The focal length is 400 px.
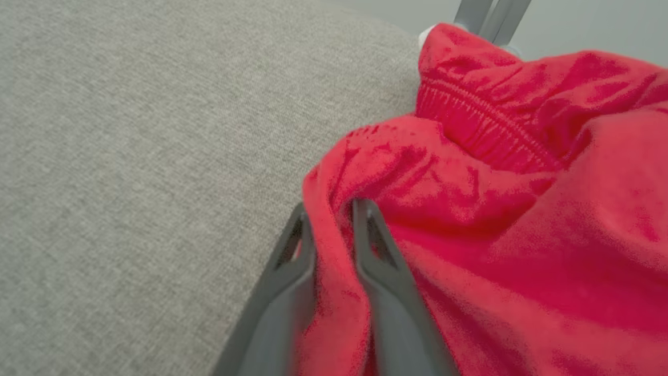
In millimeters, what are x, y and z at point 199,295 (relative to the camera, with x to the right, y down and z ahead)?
(-40, 32, 116)

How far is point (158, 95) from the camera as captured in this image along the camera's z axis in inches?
6.56

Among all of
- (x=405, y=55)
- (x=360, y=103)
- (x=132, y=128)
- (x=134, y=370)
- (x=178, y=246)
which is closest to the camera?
(x=134, y=370)

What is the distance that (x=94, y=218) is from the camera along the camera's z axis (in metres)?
0.127

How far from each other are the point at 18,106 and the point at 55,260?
78mm

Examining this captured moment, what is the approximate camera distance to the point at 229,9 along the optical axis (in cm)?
22.6

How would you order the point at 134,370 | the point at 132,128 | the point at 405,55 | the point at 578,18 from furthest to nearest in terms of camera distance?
1. the point at 578,18
2. the point at 405,55
3. the point at 132,128
4. the point at 134,370

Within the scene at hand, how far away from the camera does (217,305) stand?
0.378 feet

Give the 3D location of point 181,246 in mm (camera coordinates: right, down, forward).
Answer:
(-49, 19, 125)

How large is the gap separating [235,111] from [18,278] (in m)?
0.096

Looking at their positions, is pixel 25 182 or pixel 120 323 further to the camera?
pixel 25 182

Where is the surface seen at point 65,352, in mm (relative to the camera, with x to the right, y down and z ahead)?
(-72, 44, 102)

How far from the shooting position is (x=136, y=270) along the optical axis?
11.8 cm

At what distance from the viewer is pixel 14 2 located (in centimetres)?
19.9

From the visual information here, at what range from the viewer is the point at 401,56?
0.735 ft

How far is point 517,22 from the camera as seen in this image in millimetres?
471

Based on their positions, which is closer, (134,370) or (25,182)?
(134,370)

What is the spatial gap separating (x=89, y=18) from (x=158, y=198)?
0.130 meters

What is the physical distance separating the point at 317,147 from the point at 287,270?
8.6 centimetres

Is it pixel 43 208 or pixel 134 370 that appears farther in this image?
pixel 43 208

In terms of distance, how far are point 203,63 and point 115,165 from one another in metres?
0.070

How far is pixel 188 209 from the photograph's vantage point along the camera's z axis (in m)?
0.133

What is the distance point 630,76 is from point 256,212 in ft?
0.393
